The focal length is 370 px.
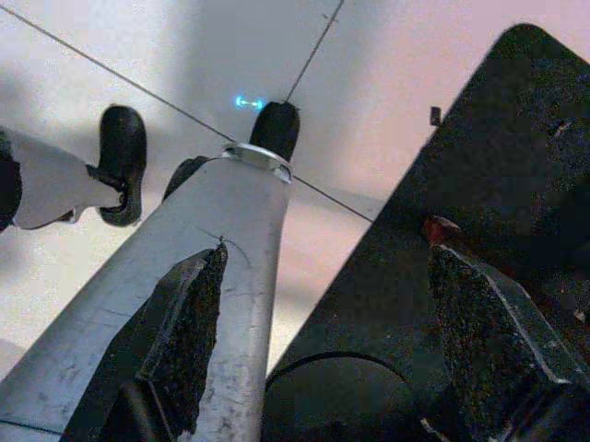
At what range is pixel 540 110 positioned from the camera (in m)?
0.61

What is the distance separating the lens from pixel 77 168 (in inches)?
18.14

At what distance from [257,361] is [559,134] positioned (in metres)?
0.70

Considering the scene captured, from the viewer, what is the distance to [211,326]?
100 mm

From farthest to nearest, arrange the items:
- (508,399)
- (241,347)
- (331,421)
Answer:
(331,421)
(241,347)
(508,399)

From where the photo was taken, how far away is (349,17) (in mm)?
561

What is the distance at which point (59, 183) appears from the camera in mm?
399

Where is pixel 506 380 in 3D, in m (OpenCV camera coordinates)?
(0.043, 0.033, 0.075)

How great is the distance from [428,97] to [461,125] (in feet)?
0.28

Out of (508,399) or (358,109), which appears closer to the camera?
(508,399)

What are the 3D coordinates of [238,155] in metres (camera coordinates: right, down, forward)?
(-0.070, -0.074, 0.462)

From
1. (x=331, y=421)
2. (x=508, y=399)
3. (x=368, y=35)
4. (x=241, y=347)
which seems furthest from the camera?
(x=331, y=421)

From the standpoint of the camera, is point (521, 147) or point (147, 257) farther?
point (521, 147)

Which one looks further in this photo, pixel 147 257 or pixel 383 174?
pixel 383 174

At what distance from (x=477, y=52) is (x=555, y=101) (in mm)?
167

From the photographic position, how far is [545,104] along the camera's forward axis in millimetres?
610

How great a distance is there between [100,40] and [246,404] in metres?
0.62

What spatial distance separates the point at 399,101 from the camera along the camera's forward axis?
583 millimetres

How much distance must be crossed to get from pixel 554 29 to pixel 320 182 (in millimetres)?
414

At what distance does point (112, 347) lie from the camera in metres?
0.08

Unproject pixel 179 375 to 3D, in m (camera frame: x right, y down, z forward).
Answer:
(-0.023, 0.032, 0.075)

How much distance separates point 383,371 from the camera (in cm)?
79.1

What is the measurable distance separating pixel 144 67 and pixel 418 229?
53.1 centimetres
